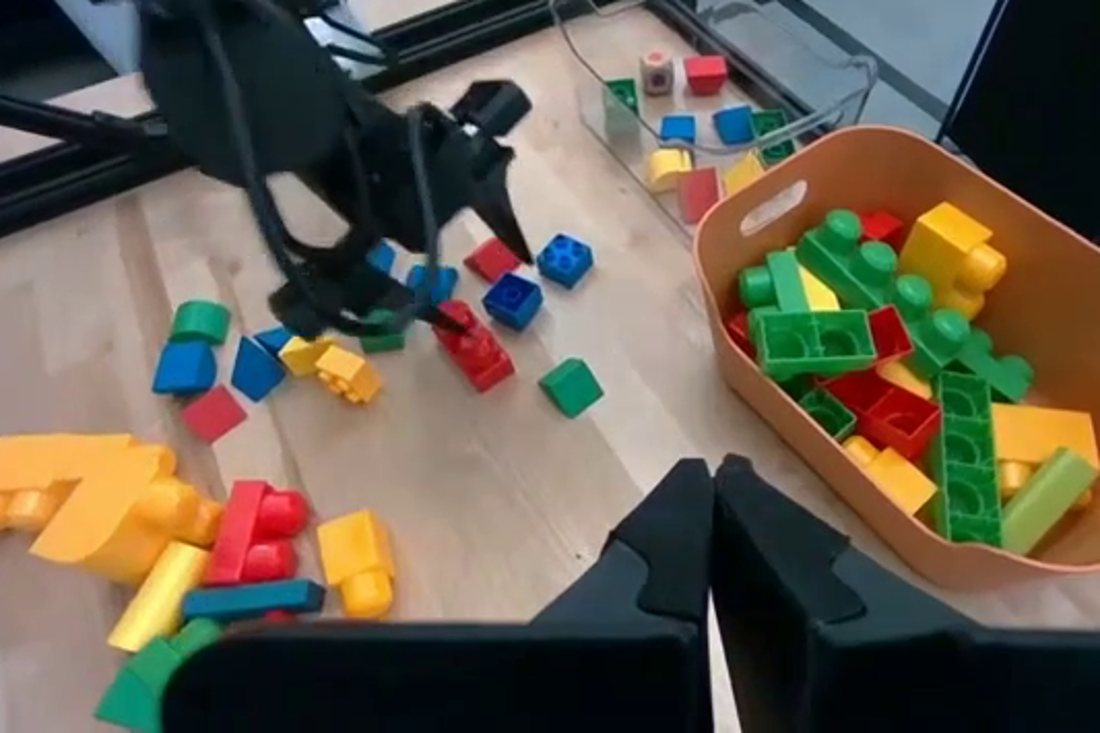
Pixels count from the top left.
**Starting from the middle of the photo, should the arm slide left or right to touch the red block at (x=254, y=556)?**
left

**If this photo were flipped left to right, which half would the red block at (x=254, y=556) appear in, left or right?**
right

